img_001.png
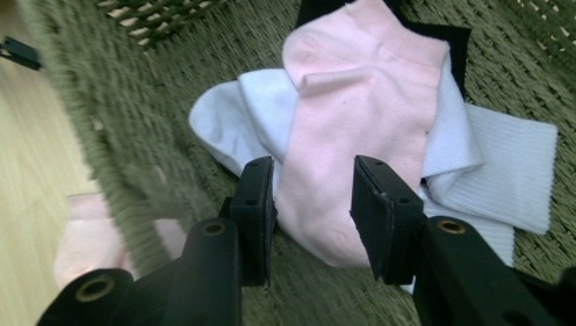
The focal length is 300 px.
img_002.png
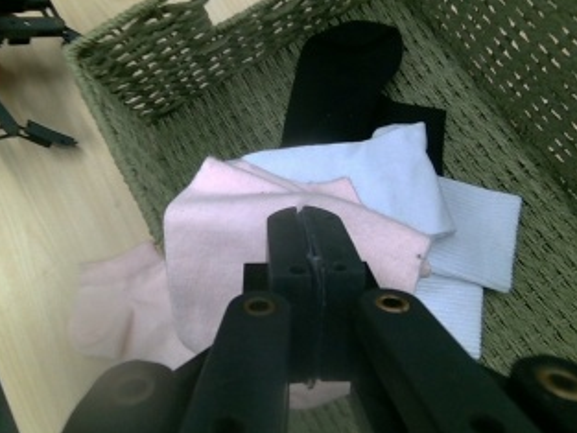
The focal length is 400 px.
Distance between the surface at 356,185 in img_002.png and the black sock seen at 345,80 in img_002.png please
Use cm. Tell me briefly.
Somewhere around 8.7 centimetres.
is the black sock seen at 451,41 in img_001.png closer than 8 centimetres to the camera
no
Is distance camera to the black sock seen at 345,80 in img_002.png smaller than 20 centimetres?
no
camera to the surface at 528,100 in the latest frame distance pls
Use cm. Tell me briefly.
About 28.9 centimetres from the camera.
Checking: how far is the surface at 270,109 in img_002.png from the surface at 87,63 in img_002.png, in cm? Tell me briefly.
14.1 centimetres
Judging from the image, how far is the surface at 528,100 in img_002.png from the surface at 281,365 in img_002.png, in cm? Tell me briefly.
30.5 centimetres
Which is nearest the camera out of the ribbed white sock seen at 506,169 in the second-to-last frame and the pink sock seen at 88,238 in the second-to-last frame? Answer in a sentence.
That would be the ribbed white sock.
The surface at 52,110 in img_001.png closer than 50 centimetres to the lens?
yes
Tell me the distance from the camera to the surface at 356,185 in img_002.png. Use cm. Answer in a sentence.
I'd say 28.1 centimetres.
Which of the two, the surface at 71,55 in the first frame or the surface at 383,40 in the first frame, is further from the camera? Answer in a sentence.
It's the surface at 383,40 in the first frame.
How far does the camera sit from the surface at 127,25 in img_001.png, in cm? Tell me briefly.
20.2 centimetres, roughly.
